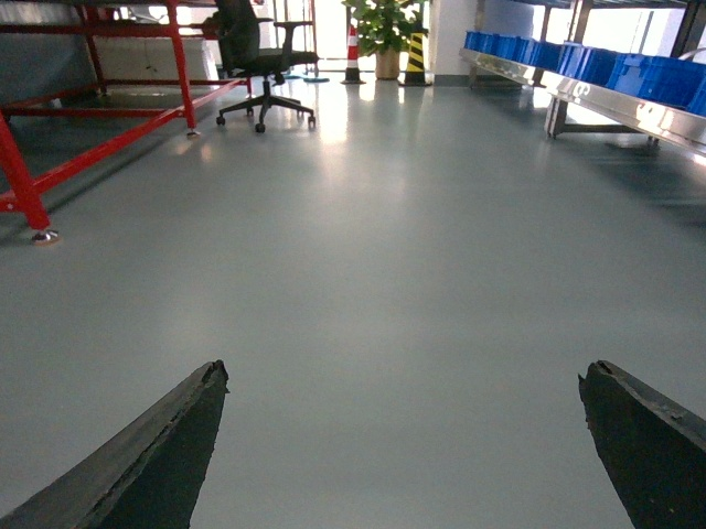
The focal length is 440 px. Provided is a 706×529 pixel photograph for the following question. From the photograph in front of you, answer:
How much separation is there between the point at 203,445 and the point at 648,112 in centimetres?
199.2

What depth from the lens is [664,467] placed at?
7.5cm

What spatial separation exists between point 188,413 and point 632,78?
2159mm

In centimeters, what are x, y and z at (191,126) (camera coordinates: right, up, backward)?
(-101.7, 90.0, -266.7)

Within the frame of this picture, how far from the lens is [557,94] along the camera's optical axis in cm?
232.2

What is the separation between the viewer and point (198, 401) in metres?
0.087

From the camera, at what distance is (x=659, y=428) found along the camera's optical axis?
0.075 meters

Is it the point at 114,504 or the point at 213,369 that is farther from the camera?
the point at 213,369

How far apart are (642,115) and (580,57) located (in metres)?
0.688

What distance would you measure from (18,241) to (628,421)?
1.850 meters

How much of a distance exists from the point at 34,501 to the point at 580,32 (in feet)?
9.836

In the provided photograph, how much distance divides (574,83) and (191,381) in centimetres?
253.4

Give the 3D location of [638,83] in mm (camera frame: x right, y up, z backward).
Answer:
(1093, 751, -1713)

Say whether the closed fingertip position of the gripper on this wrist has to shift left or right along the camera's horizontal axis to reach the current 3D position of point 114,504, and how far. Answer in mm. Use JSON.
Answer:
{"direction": "left", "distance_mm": 46}

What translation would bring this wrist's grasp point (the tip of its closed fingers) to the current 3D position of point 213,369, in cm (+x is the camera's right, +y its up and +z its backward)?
(-4.1, 0.2, 0.5)

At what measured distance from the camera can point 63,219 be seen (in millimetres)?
1639

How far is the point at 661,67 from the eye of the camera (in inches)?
62.96

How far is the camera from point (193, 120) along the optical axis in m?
2.665

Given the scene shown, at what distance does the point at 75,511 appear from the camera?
0.061 m

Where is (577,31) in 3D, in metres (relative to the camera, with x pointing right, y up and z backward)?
(1.202, 1.342, -2.409)

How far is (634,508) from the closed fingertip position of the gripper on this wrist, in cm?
5.2

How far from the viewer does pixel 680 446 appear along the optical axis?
71 mm
